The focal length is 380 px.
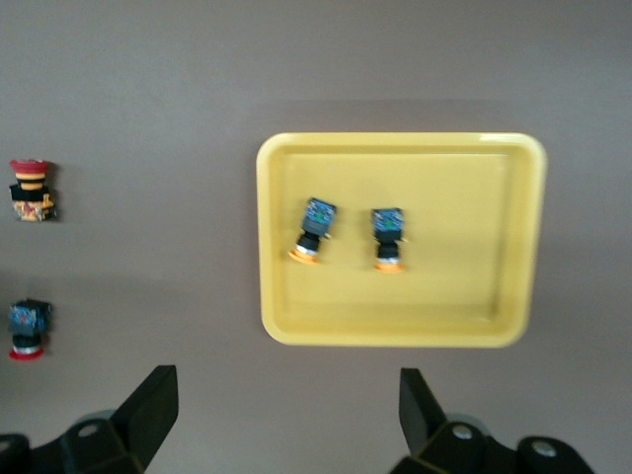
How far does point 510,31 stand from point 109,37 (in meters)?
0.469

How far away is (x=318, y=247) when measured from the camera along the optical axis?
46.8 cm

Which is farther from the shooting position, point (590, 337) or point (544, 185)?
point (590, 337)

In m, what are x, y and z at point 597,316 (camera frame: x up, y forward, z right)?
(-0.103, 0.498, 0.368)

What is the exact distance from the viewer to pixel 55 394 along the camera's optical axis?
56.0cm

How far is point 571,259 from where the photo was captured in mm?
484

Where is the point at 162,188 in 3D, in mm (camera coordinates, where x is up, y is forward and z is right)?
(65, 488, -200)

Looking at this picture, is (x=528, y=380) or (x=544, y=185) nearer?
(x=544, y=185)

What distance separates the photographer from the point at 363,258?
497 millimetres

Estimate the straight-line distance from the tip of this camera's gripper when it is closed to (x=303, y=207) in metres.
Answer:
0.336

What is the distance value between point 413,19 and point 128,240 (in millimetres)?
446

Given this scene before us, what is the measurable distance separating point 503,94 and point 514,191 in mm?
116

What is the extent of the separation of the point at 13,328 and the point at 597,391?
796 mm

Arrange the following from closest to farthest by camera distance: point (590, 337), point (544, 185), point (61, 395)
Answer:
point (544, 185) → point (590, 337) → point (61, 395)

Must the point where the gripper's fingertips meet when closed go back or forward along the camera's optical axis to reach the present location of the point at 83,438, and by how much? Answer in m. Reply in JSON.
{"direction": "back", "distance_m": 0.063}

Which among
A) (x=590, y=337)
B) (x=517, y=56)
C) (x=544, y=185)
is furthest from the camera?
(x=590, y=337)

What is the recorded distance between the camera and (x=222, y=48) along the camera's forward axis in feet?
1.473

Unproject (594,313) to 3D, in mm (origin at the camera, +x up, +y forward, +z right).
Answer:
(-99, 498, 364)

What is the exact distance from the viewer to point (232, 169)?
0.479 m

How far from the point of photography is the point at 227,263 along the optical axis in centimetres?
50.6

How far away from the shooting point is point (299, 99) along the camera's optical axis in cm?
45.8

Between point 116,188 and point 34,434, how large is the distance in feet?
1.343

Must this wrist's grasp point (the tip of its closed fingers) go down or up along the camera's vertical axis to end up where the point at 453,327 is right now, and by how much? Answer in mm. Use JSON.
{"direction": "down", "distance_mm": 57}

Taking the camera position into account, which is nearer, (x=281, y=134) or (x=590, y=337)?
(x=281, y=134)

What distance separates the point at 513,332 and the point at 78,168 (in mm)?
593

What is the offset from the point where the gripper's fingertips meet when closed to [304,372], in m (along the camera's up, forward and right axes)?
(-0.128, 0.371, -0.009)

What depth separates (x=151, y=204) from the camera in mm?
493
